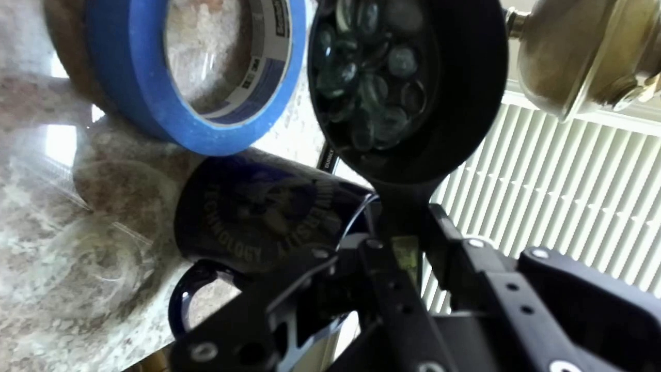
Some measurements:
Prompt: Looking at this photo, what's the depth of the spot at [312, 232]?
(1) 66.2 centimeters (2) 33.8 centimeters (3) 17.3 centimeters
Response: (3) 17.3 centimeters

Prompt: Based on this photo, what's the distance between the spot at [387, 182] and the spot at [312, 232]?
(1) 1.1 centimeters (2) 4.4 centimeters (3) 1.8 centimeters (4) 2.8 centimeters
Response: (2) 4.4 centimeters

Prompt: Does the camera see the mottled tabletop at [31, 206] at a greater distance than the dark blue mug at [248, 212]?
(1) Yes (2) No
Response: (2) No

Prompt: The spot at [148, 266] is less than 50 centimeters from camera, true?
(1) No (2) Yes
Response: (2) Yes

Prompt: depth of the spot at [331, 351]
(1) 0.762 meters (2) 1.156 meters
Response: (1) 0.762 meters

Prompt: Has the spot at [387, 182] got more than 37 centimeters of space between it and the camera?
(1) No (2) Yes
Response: (1) No

